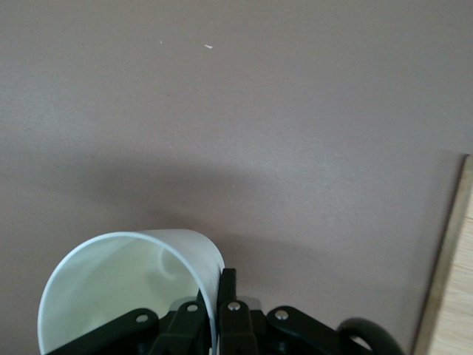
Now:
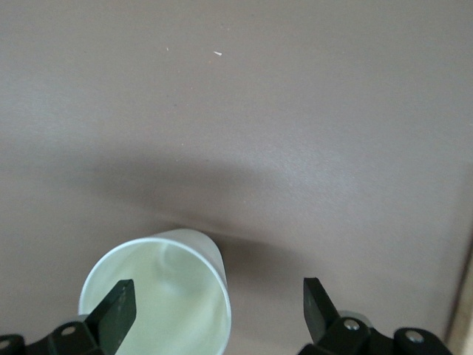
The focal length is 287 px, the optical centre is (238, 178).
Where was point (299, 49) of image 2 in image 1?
[285, 43]
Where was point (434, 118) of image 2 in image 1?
[410, 108]
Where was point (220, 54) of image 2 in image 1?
[211, 47]
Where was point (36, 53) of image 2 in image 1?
[36, 46]
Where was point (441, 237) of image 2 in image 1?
[417, 218]
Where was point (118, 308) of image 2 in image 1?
on the gripper
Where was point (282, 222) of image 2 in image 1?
[270, 205]
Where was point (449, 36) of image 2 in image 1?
[423, 32]
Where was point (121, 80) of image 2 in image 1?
[117, 72]
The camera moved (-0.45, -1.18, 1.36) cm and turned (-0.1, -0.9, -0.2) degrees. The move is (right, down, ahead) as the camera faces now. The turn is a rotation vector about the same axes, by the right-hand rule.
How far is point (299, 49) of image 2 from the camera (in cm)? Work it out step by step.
In image 1: (285, 43)
Lens distortion: small
With the camera's turn undone = (285, 43) rotated by (0.1, 0.9, 0.2) degrees = (290, 42)
Disparity in x = 290 − 299 = -9 px, too small to triangulate
Depth by eye ≈ 21.4 cm
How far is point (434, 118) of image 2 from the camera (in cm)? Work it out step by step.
In image 1: (410, 108)
Lens distortion: small
With the camera's turn undone = (410, 108) rotated by (0.1, 0.9, 0.2) degrees = (417, 107)
Disparity in x = 417 − 434 = -17 px
Pixels from centre = 417 − 238 = 179 px
Depth = (focal length × move right − pixels from centre × move ahead) / disparity = (287 × (-0.45) − 179 × 1.36) / (-17) = (-129.15 − 243.44) / (-17) = -372.59 / (-17) = 21.9 cm
